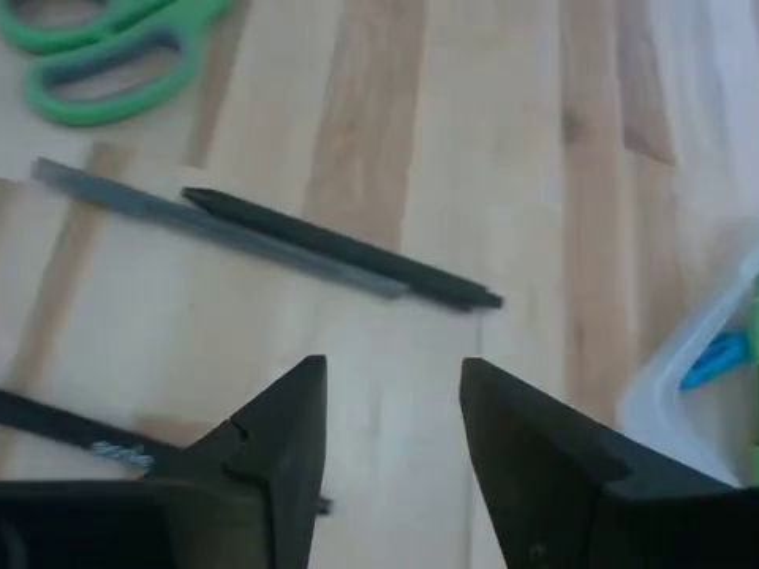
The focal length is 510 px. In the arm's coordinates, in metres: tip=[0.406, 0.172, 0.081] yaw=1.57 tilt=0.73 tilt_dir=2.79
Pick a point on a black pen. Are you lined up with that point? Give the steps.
Black pen: pixel (32, 414)
Spot straight below the gripper: (302, 411)
Offset right in the picture ≈ -0.090 m
Offset up in the picture ≈ -0.004 m
Picture right, in the arm's axes = (cos(yaw), sin(yaw)) = (cos(1.57), sin(1.57)) = (0.001, 1.000)
Picture up, in the arm's axes = (-sin(yaw), cos(yaw)) = (-1.000, 0.001)
Move = offset right · picture right + offset up · picture up = -0.090 · (0.001, 1.000) + (-0.004) · (-1.000, 0.001) = (0.004, -0.090) m
New position = tip + move = (0.406, 0.172) + (0.004, -0.090) = (0.410, 0.082) m
Distance to move = √(0.004² + (-0.090)²) = 0.090 m
Lined up (within 0.02 m)? 0.090 ≥ 0.02, so no
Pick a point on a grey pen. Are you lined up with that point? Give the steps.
Grey pen: pixel (220, 231)
Spot straight below the gripper: (302, 411)
Offset right in the picture ≈ -0.036 m
Offset up in the picture ≈ 0.069 m
Picture right, in the arm's axes = (cos(yaw), sin(yaw)) = (cos(1.57), sin(1.57)) = (0.001, 1.000)
Picture up, in the arm's axes = (-sin(yaw), cos(yaw)) = (-1.000, 0.001)
Move = offset right · picture right + offset up · picture up = -0.036 · (0.001, 1.000) + 0.069 · (-1.000, 0.001) = (-0.069, -0.036) m
New position = tip + move = (0.406, 0.172) + (-0.069, -0.036) = (0.337, 0.136) m
Distance to move = √((-0.069)² + (-0.036)²) = 0.078 m
Lined up (within 0.02 m)? 0.078 ≥ 0.02, so no
